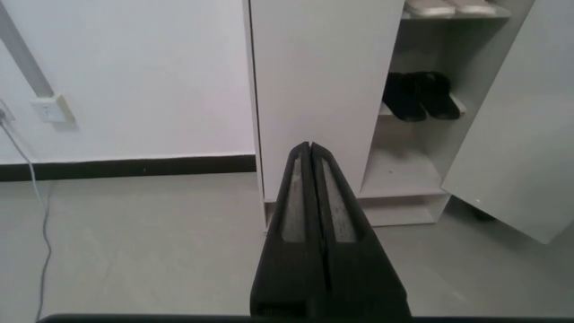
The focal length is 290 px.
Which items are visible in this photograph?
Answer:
The photograph shows a cabinet with an open door, dark footwear on a shelf, a wall socket, a cable, and part of a black gripper.
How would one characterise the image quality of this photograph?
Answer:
The image is somewhat soft and low in detail, although the main objects remain discernible.
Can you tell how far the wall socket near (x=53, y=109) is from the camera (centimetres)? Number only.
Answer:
82.8
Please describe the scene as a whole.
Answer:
The view is of an indoor area with a pale floor, a white wall and a dark baseboard. A light-coloured cabinet stands with one door open, revealing dark footwear on one of its shelves, while a cable runs down the wall and along the floor at the left. A black gripper extends into the foreground from the bottom edge.
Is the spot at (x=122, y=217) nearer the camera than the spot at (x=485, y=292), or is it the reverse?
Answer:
spot at (x=485, y=292)
